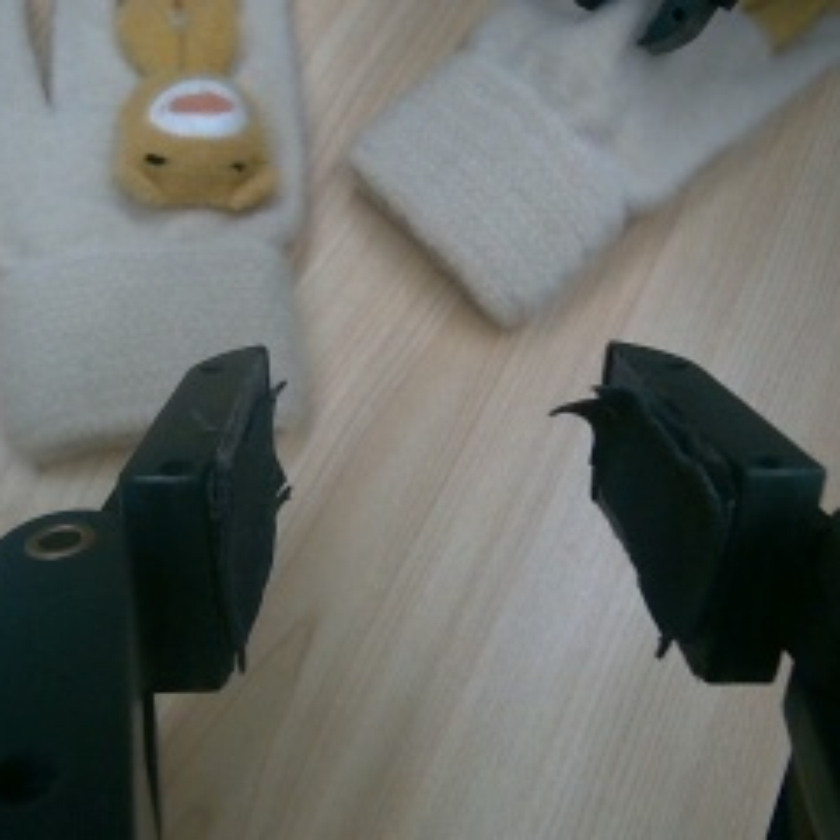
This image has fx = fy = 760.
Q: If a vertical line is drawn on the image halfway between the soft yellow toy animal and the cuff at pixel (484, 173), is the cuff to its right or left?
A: Right
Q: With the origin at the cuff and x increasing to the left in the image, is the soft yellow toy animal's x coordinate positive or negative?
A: Positive
